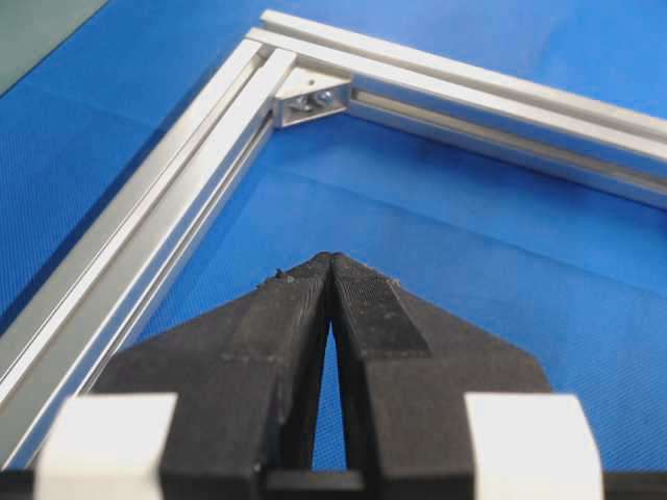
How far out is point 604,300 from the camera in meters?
0.268

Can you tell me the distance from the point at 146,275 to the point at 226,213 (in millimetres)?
55

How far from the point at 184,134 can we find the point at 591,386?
191mm

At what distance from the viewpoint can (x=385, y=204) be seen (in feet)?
0.964

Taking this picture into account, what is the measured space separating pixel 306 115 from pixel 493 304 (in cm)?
12.7

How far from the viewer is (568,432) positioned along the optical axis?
0.064 meters

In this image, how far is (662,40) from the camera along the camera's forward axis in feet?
1.271

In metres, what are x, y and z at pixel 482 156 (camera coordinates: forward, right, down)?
(0.316, 0.076, -0.042)

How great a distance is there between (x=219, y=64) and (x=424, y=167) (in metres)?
0.125

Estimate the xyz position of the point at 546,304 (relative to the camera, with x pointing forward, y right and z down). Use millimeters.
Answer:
(265, 90, 24)

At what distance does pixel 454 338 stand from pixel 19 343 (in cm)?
17.9

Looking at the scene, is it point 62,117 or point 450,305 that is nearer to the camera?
point 450,305

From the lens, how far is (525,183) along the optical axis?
306 millimetres

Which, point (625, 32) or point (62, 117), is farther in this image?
point (625, 32)

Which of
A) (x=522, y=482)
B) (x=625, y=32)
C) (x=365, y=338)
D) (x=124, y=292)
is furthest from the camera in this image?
(x=625, y=32)

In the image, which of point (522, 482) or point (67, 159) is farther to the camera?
point (67, 159)

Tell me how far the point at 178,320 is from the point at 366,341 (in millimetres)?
177

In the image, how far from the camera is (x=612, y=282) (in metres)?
0.273

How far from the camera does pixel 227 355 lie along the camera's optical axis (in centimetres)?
7.9

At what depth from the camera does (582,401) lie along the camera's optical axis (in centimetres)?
23.9

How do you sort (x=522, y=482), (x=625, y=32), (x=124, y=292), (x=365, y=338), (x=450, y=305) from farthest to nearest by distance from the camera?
(x=625, y=32)
(x=450, y=305)
(x=124, y=292)
(x=365, y=338)
(x=522, y=482)

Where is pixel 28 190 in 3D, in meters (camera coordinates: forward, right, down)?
(0.288, -0.128, -0.024)

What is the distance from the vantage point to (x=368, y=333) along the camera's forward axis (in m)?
0.089
